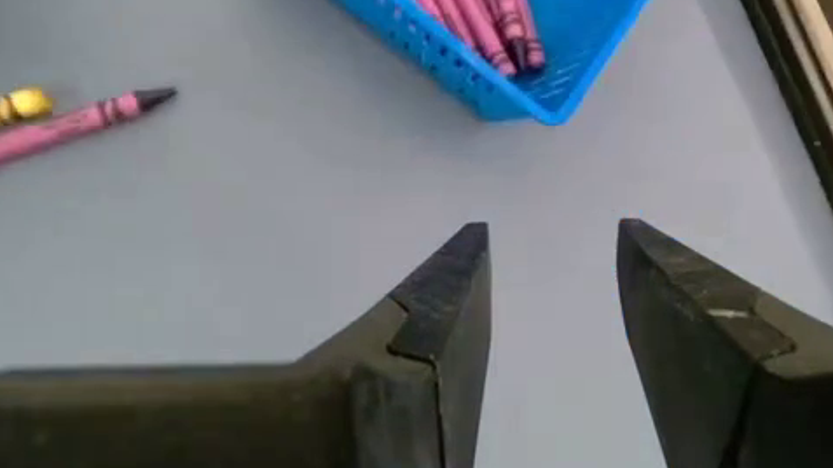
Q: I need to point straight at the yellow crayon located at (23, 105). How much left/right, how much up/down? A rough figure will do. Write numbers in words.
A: left: seventeen centimetres, up: one centimetre
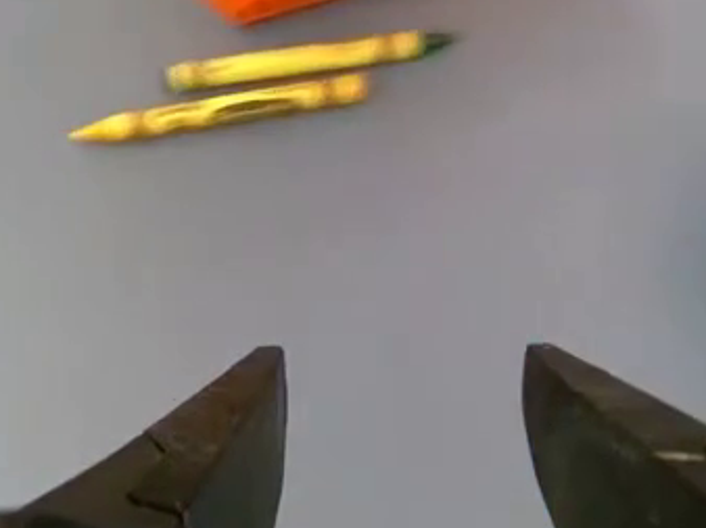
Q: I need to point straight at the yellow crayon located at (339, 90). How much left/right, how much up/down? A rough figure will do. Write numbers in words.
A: left: one centimetre, up: three centimetres
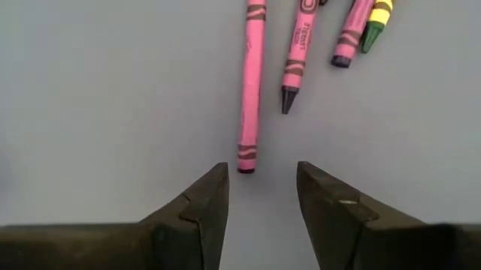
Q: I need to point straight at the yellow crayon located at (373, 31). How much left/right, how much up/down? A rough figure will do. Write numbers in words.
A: right: five centimetres, up: six centimetres
